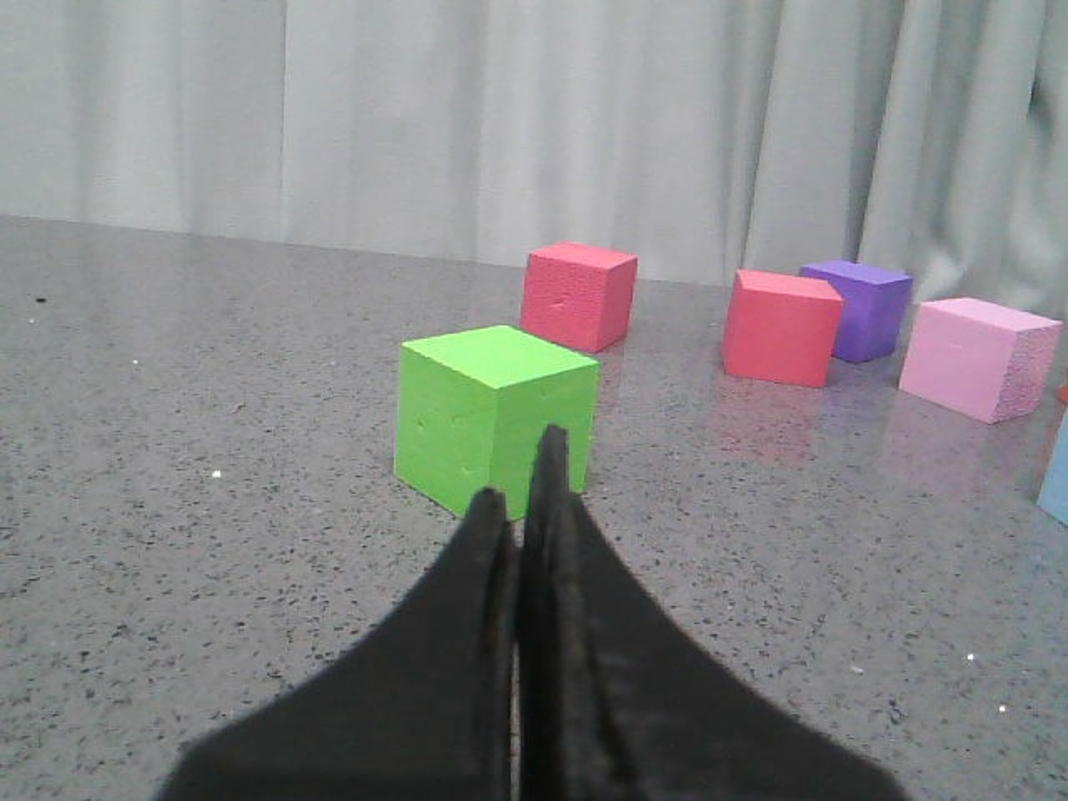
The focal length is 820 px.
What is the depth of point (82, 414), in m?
0.387
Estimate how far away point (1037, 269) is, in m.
0.806
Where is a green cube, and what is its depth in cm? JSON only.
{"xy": [484, 391], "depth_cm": 30.6}
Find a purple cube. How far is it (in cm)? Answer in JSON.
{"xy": [876, 292], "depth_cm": 57.4}
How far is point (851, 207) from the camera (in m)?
0.777
